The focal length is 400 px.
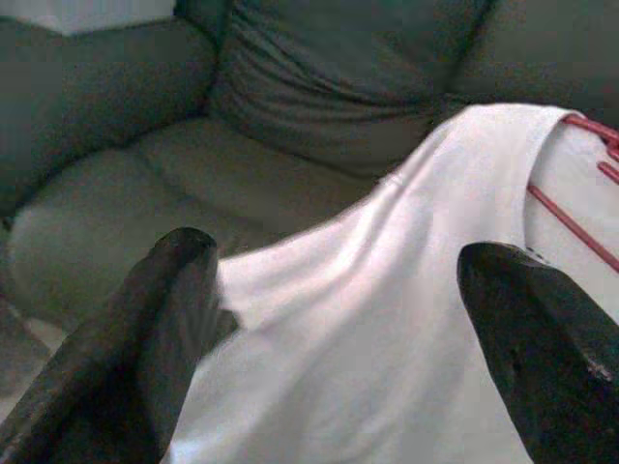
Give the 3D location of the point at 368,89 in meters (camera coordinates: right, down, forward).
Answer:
(0.120, -0.309, 0.856)

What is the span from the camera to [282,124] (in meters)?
0.86

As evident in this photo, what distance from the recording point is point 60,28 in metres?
0.64

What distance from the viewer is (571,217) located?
317mm

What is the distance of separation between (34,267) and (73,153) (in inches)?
7.05

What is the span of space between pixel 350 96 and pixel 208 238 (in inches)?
32.52

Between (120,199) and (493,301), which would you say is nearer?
(493,301)

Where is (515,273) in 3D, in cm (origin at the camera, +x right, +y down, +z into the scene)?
(4.2, 0.9, 8.1)

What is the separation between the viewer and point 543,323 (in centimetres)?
6.8

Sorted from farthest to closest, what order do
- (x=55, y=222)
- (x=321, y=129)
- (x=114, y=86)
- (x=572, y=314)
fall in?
(x=321, y=129) → (x=114, y=86) → (x=55, y=222) → (x=572, y=314)

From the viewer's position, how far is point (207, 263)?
0.09m

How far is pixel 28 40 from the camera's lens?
0.60m

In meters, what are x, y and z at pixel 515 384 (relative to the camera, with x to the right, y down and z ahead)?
(0.038, 0.029, 0.074)

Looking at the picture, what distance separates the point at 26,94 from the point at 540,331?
681 mm

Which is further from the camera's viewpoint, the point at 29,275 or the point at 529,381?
the point at 29,275

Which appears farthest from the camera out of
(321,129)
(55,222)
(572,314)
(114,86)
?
(321,129)

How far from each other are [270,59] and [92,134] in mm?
400

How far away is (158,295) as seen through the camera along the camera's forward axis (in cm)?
6.9

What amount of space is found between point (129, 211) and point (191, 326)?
0.54 metres

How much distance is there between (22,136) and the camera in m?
0.53

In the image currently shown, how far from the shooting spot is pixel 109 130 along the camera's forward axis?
2.171ft

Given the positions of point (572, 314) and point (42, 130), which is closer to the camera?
point (572, 314)

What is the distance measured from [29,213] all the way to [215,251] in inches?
22.83
